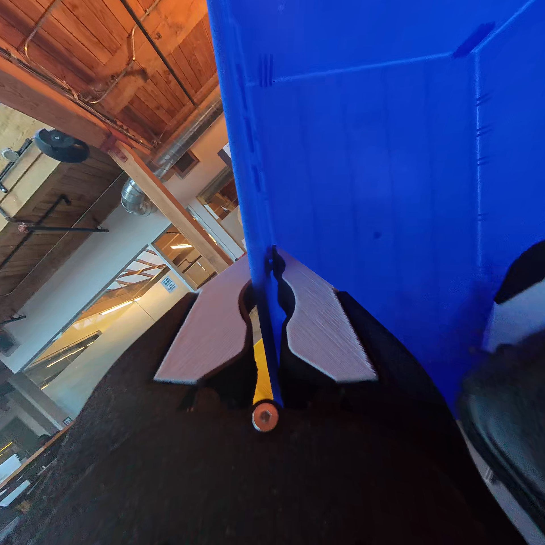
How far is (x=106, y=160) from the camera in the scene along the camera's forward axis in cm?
328.6

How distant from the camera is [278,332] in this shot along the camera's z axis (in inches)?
4.99

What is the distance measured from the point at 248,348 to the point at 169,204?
2779 mm

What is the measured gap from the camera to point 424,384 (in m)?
0.063

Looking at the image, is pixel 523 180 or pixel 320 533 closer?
pixel 320 533

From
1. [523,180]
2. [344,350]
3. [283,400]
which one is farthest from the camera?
[523,180]

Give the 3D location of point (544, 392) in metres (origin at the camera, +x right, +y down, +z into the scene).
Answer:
(0.089, 0.039, 0.074)

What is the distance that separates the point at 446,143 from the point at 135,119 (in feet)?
13.237

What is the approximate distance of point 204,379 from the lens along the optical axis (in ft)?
0.209

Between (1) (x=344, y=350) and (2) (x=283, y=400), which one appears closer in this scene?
(1) (x=344, y=350)

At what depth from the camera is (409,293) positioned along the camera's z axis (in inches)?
8.56

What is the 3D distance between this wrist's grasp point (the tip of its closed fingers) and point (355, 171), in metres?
0.112

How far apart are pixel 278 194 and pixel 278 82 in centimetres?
8.6

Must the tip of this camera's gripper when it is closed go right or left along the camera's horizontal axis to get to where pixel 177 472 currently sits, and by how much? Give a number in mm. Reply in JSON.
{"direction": "left", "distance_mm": 18}

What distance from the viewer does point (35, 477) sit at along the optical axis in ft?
8.249

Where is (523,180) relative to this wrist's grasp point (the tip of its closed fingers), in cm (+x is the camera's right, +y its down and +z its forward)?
(18.8, -5.5, 1.9)

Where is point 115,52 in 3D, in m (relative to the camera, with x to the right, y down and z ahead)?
(-1.587, -2.226, 2.318)

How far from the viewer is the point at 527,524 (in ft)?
0.466

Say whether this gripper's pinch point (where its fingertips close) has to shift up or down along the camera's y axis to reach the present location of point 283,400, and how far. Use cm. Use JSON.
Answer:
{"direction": "down", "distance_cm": 7.5}

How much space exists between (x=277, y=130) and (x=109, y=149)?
3.098 m

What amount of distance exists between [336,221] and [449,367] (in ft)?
0.597

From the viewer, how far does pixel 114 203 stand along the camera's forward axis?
3804mm

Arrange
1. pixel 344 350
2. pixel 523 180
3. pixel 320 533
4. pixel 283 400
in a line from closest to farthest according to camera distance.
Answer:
pixel 320 533 < pixel 344 350 < pixel 283 400 < pixel 523 180

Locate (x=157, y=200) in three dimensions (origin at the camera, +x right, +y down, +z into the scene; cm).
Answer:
(-126.4, -78.7, 251.0)

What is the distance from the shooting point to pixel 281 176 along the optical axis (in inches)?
7.65

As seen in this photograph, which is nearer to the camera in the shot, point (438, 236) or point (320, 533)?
point (320, 533)

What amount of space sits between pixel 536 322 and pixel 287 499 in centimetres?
14.8
